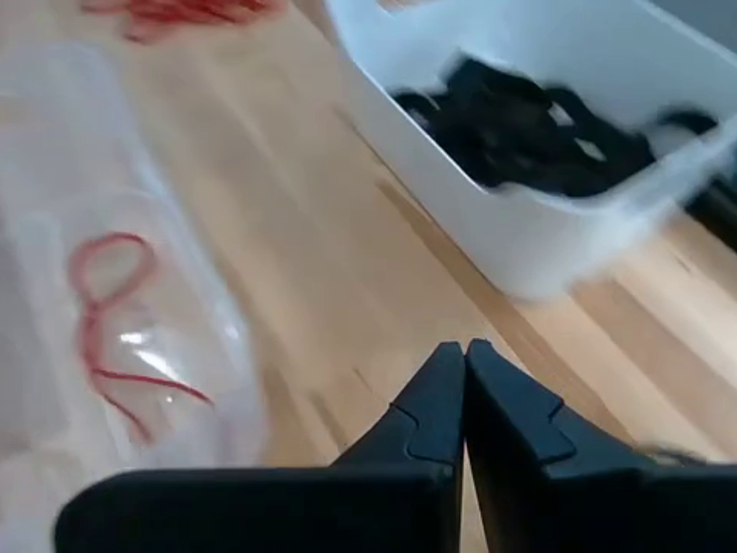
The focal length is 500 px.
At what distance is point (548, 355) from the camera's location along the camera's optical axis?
8.90 inches

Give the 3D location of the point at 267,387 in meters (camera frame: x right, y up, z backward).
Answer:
(-0.043, -0.049, -0.225)

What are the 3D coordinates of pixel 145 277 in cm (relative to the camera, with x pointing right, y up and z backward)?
(-10.9, 0.0, -25.9)

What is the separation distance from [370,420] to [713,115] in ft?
0.725

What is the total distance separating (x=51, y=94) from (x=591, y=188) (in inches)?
13.35

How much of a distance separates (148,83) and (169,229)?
0.428 ft

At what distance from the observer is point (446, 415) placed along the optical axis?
6.8 centimetres

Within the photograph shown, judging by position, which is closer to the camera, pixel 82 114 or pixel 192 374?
pixel 192 374

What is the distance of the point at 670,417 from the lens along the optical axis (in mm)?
207

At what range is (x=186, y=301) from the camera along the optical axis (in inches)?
9.85

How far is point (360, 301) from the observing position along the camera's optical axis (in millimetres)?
247

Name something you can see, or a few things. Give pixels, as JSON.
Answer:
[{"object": "red band", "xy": [89, 327]}]

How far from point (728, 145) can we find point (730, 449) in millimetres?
131

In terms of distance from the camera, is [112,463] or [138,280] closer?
[112,463]

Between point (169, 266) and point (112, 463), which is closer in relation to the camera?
point (112, 463)

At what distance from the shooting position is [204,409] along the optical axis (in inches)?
8.66

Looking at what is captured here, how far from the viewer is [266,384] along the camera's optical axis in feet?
0.741

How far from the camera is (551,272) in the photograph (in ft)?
0.720
